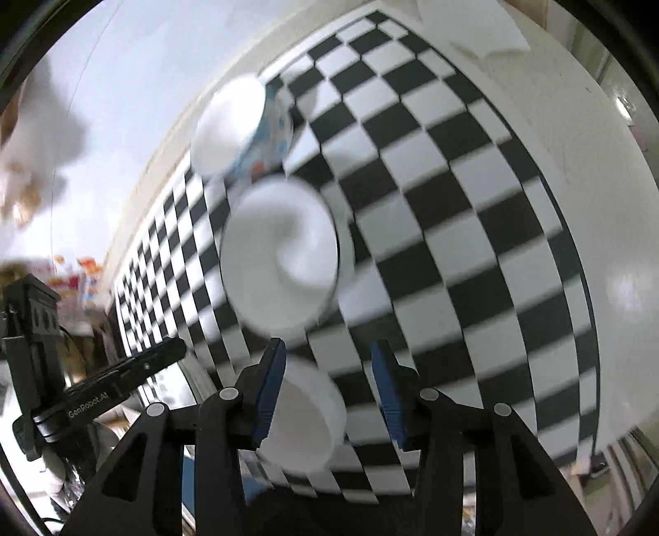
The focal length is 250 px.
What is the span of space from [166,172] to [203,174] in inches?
9.56

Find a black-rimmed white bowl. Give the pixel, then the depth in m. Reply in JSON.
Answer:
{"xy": [280, 260], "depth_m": 0.232}

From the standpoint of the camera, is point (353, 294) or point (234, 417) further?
point (353, 294)

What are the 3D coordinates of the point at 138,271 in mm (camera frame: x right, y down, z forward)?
(-431, -21, 458)

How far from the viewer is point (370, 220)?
7.61 inches

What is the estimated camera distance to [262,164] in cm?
21.9

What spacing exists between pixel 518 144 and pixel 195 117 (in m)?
0.402

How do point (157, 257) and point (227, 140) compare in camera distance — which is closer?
point (227, 140)

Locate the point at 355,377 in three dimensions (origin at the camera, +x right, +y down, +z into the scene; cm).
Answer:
(2.4, 8.5, 21.0)

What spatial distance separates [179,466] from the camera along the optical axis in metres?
0.052

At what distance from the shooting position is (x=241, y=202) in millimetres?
189

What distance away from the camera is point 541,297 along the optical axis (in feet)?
0.435

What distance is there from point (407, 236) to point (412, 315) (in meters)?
0.059

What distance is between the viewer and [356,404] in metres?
0.211

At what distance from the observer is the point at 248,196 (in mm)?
187

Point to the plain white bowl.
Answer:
[305, 425]

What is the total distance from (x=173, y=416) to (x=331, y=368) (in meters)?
0.168

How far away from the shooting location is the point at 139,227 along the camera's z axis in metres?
0.450

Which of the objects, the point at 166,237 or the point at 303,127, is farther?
the point at 166,237
